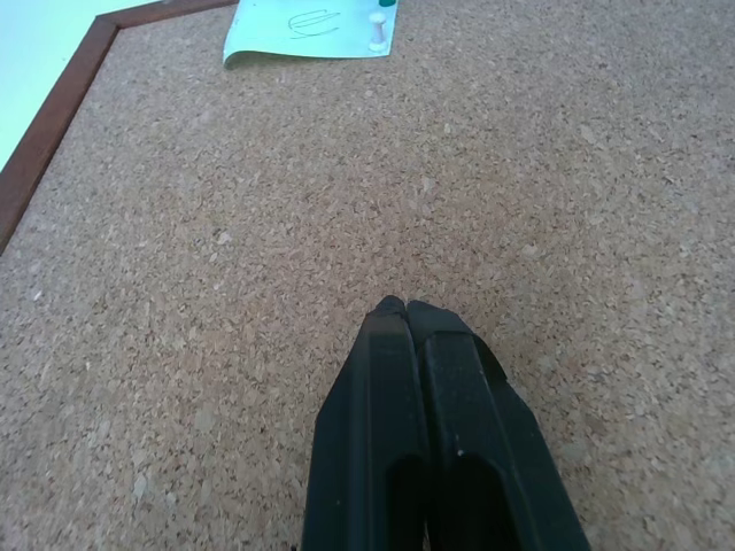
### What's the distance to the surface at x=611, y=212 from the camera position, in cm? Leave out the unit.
11.6

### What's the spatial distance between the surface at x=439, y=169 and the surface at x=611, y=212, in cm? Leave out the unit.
4.9

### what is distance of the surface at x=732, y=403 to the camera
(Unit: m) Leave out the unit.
0.088

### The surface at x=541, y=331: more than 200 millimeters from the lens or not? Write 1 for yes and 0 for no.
0

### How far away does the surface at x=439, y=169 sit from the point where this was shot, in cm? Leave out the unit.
13.6

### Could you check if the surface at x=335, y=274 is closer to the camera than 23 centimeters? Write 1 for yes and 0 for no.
1

